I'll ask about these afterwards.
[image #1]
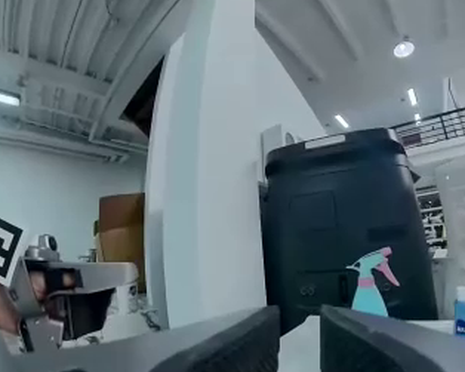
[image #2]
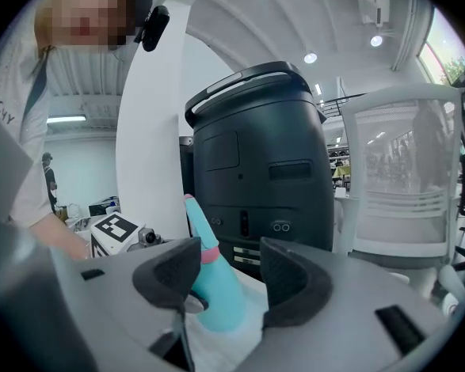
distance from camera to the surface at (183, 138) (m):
0.78
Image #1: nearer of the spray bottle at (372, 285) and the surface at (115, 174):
spray bottle at (372, 285)
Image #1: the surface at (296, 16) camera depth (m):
4.21
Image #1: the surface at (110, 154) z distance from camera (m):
3.72
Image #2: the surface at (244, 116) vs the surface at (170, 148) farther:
surface at (170, 148)
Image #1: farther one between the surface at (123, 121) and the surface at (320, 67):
surface at (320, 67)
